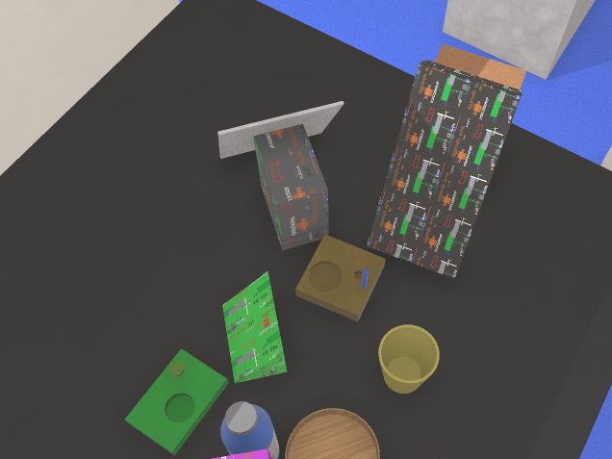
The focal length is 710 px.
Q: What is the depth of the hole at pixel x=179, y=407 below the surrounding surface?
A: Around 0.01 m.
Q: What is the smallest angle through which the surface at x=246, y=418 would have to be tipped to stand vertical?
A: Around 90 degrees.
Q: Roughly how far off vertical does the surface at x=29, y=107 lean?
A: Around 0 degrees.
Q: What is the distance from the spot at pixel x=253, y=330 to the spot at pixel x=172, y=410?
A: Around 0.13 m.
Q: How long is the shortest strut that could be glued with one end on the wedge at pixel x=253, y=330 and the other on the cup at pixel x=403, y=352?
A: Around 0.11 m.
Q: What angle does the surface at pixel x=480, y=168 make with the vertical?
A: Around 36 degrees.
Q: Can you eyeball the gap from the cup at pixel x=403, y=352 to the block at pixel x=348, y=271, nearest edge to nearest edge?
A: Around 0.06 m.
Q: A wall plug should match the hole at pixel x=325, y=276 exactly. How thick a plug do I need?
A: Around 0.04 m.
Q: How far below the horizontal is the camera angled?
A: Around 61 degrees.
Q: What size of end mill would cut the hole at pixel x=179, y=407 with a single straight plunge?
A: Around 0.04 m.
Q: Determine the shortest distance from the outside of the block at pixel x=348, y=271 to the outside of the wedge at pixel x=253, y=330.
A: Around 0.03 m.
